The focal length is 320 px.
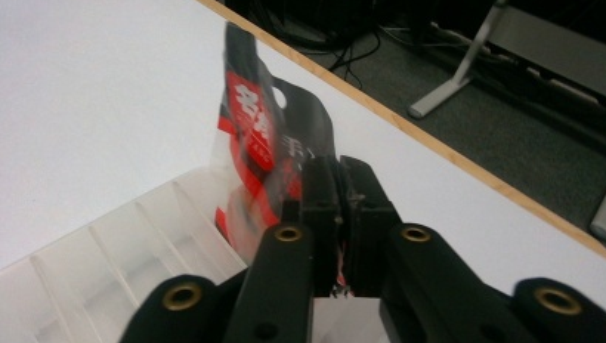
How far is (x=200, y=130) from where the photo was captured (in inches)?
11.83

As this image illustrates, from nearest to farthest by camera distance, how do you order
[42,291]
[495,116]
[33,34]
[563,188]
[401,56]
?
[42,291]
[33,34]
[563,188]
[495,116]
[401,56]

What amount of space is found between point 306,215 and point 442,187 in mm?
246

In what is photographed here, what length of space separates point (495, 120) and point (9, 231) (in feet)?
5.455

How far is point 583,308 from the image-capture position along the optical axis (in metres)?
0.053

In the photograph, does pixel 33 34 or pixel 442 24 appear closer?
pixel 33 34

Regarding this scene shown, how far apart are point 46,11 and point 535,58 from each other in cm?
158.2

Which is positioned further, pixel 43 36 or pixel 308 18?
pixel 308 18

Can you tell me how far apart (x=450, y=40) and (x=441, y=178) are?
1.876m

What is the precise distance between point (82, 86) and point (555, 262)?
457 mm

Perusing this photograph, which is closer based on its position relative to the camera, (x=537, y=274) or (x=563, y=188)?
(x=537, y=274)

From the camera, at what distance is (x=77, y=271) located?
0.176 m

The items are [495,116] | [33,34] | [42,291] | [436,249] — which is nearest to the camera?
[436,249]

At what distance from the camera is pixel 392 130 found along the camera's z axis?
1.089 ft

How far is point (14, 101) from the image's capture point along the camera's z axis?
29.8cm

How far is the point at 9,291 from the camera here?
0.157m

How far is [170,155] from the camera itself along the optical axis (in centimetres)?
27.7

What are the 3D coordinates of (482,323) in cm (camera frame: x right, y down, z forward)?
(2.7, 2.3, 4.8)

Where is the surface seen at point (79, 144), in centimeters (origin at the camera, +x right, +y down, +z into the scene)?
(-19.3, -2.4, 27.4)

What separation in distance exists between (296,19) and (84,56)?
1.366 meters

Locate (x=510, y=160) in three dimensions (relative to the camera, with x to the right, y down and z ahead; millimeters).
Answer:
(841, -45, 1298)

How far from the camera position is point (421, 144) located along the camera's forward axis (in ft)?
1.066

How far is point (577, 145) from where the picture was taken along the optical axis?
55.18 inches
